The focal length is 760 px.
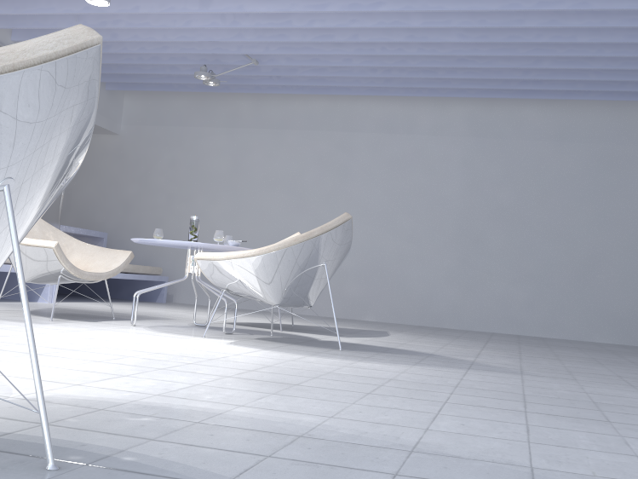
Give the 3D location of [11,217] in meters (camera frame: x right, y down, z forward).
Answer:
(-0.53, -0.04, 1.31)

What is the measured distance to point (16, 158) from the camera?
130cm

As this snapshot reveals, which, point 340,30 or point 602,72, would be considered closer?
point 340,30

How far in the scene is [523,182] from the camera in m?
8.15

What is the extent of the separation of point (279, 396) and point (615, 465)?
0.98 meters

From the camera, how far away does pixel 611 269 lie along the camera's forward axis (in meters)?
7.85

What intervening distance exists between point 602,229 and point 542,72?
1913 mm

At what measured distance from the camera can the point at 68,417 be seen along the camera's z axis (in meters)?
1.71

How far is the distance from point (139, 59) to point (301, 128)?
205 centimetres

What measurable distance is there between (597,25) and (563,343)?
9.44 feet

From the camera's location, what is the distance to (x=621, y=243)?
25.8 feet

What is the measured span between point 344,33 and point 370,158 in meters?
2.30

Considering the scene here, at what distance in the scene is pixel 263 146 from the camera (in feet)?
29.3

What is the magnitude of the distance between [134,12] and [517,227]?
14.7 feet

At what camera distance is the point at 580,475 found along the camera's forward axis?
5.07 ft

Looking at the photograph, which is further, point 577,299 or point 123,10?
point 577,299

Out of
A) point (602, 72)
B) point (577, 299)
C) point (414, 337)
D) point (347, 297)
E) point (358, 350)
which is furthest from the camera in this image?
point (347, 297)

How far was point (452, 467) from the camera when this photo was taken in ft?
4.99

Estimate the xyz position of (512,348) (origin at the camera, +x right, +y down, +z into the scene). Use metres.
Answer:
(1.44, 0.81, 5.62)

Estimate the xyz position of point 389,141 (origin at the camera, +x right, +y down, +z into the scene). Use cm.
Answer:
(80, -111, 855)

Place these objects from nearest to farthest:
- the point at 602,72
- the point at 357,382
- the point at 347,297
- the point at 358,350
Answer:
1. the point at 357,382
2. the point at 358,350
3. the point at 602,72
4. the point at 347,297

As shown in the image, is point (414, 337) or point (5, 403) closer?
point (5, 403)

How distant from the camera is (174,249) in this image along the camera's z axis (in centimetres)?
912
